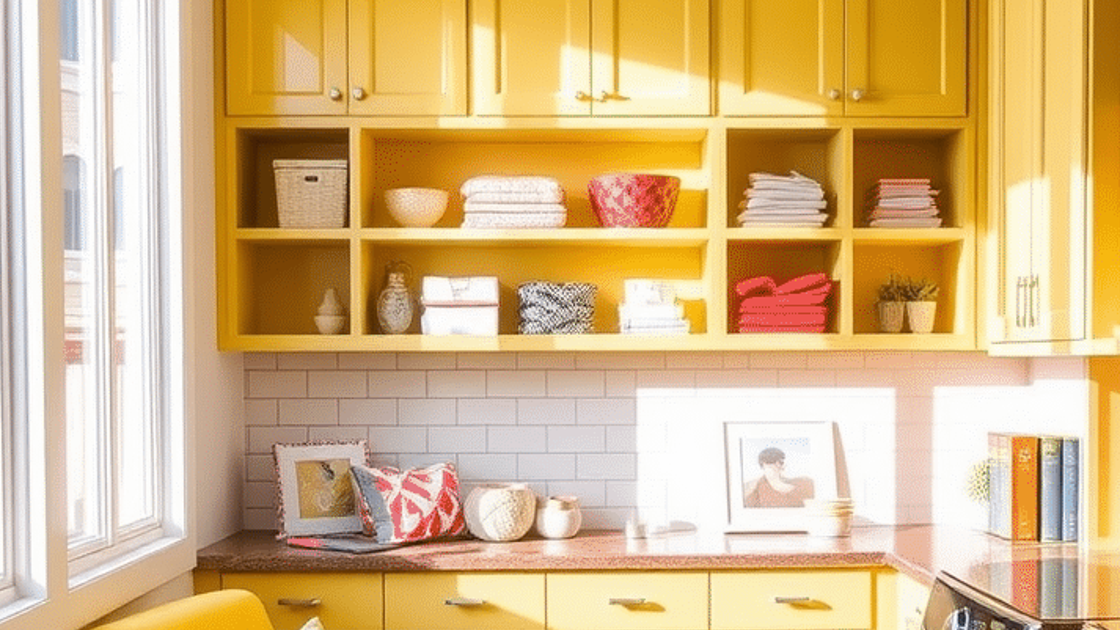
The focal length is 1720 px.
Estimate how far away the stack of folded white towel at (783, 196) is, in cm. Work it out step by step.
Edge pixels: (741, 204), (828, 206)
Actual span ≈ 24.4 cm
Span in pixels = √((828 - 741)² + (206 - 204)²) = 87 px
Distance = focal length × actual span / span in pixels = 1720 × 24.4 / 87 = 482.4 cm
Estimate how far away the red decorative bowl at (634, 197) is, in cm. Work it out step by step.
Edge pixels: (588, 193), (679, 193)
Actual span ≈ 25.8 cm
Span in pixels = 679 - 588 = 91 px
Distance = focal length × actual span / span in pixels = 1720 × 25.8 / 91 = 487.6 cm
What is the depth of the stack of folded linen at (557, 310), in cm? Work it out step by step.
Edge pixels: (518, 307), (595, 307)
Actual span ≈ 21.7 cm
Span in pixels = 595 - 518 = 77 px
Distance = focal length × actual span / span in pixels = 1720 × 21.7 / 77 = 484.7 cm
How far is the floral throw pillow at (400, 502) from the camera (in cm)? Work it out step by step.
Edge pixels: (357, 502), (461, 502)
Actual span ≈ 28.6 cm
Span in pixels = 461 - 357 = 104 px
Distance = focal length × actual span / span in pixels = 1720 × 28.6 / 104 = 473.0 cm
